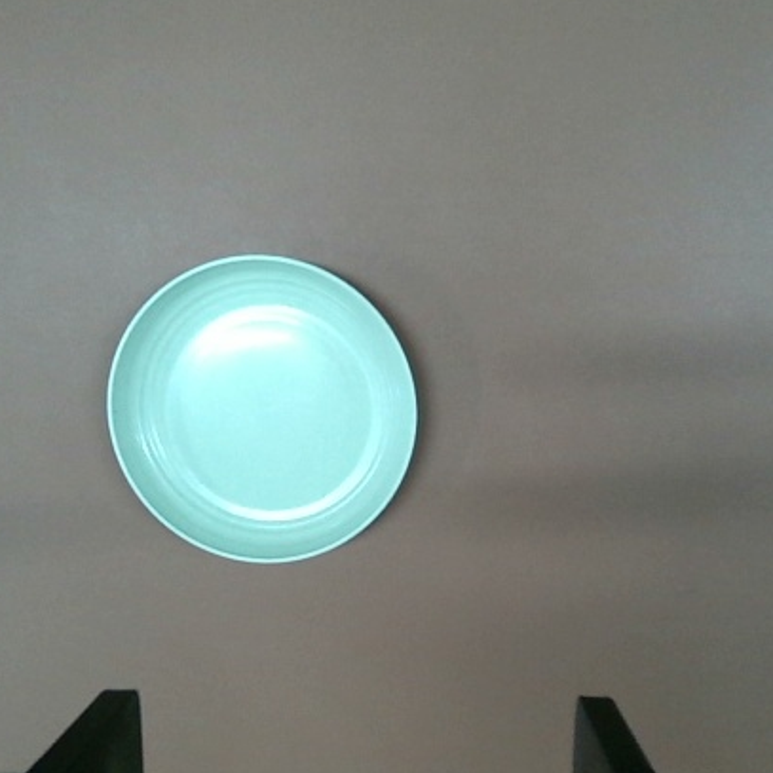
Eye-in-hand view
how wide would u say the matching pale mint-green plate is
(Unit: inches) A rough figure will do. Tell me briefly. Close to 8 in.
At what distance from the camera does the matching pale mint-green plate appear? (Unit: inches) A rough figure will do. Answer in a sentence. It's 19 in away.
